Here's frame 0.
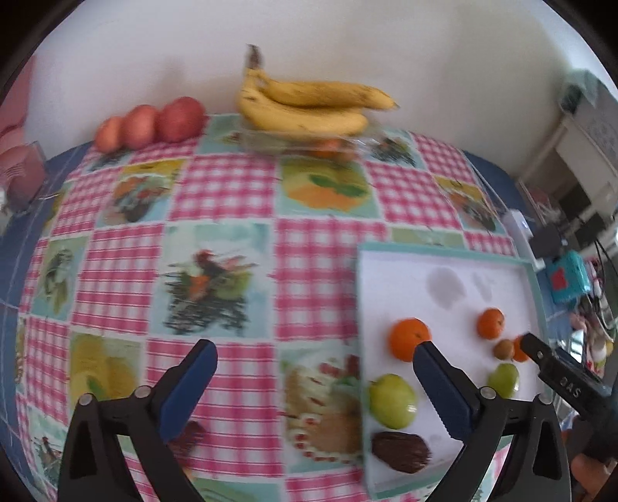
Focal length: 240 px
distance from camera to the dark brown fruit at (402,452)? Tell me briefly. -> Roughly 14.0 cm from the viewpoint.
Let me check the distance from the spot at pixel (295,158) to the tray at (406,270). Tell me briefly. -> Close to 20.5 cm.
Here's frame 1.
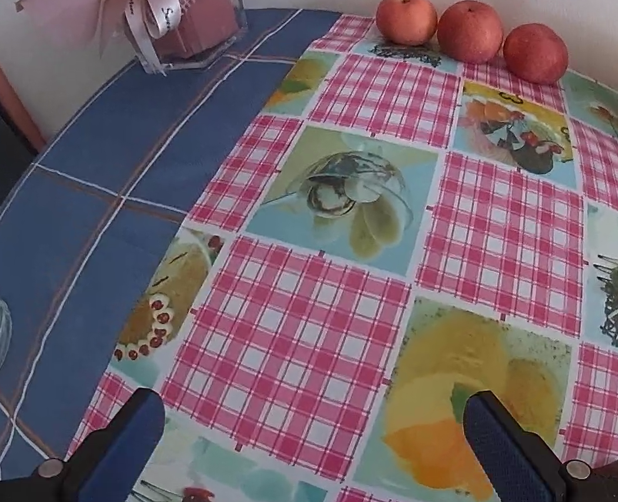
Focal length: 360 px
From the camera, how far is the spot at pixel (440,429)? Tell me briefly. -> Looks like 17.4 cm.
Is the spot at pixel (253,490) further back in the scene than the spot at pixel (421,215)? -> no
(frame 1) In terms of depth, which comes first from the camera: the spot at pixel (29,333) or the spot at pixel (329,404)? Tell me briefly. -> The spot at pixel (329,404), by the look of it.
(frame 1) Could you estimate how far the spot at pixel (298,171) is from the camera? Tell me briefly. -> Close to 27.9 cm.
